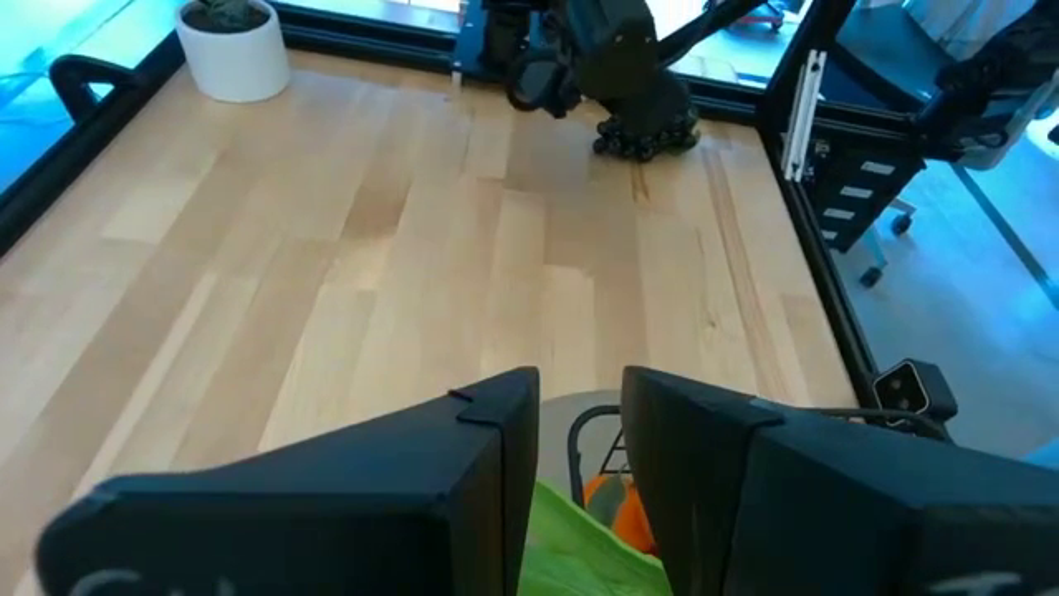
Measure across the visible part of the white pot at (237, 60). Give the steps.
Physical size ≈ 9.7 cm
Edge pixels: (188, 60), (282, 37)
Apparent size = √((282 − 188)² + (60 − 37)²) = 97 px
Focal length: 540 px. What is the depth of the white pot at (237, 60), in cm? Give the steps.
Distance = focal length × physical size ÷ apparent size = 540 × 9.7 ÷ 97 = 54.0 cm
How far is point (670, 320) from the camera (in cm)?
48.5
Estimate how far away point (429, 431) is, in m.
0.062
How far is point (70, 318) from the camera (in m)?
0.388
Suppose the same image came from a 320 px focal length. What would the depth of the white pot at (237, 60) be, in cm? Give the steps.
Distance = focal length × physical size ÷ apparent size = 320 × 9.7 ÷ 97 = 32.0 cm
